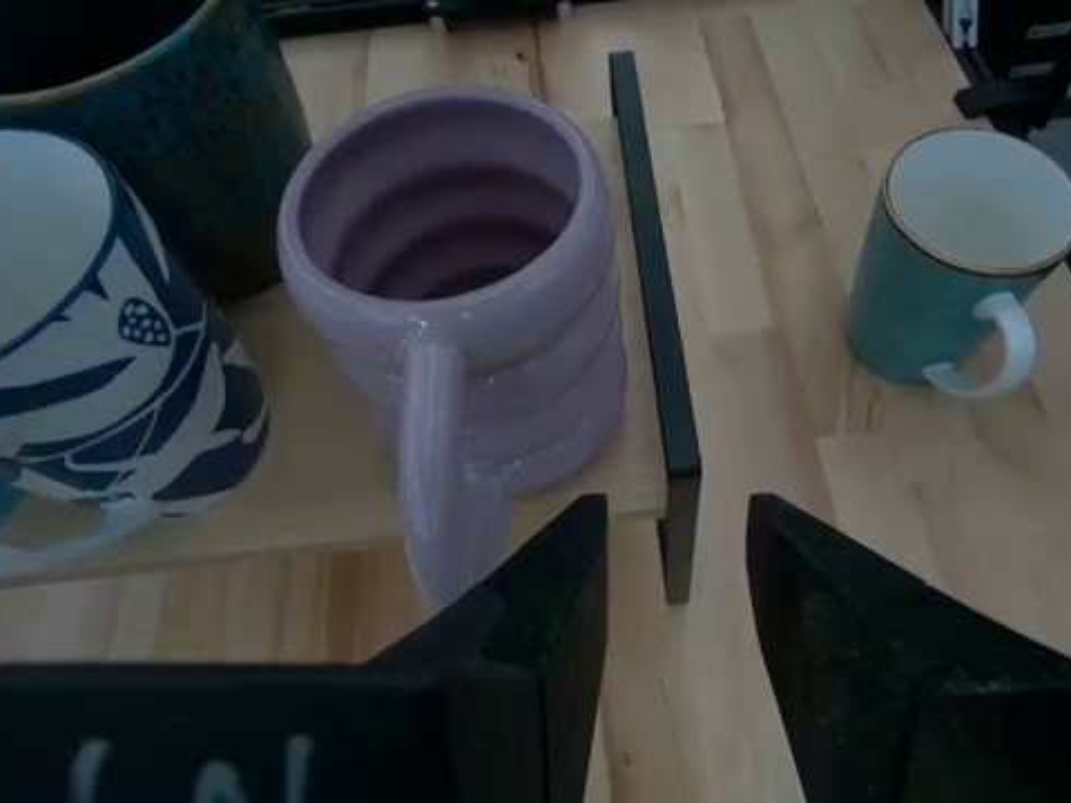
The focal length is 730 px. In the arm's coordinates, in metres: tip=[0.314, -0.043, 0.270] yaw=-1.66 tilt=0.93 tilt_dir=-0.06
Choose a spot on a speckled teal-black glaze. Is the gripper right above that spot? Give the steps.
Speckled teal-black glaze: at (117, 112)
Spot straight below the gripper: (674, 768)
Gap right in the picture ≈ -0.152 m
Gap up in the picture ≈ 0.134 m
Picture right, in the arm's axes = (cos(yaw), sin(yaw)) = (cos(-1.66), sin(-1.66)) = (-0.089, -0.996)
Picture up, in the arm's axes = (-sin(yaw), cos(yaw)) = (0.996, -0.089)
Move = gap right * picture right + gap up * picture up = -0.152 * (-0.089, -0.996) + 0.134 * (0.996, -0.089) = (0.147, 0.139) m
Goal = tip + move = (0.314, -0.043) + (0.147, 0.139) = (0.461, 0.096) m
Length of the move = sqrt(0.147^2 + 0.139^2) = 0.202 m
Lined up (within 0.02 m)? 0.202 >= 0.02, so no
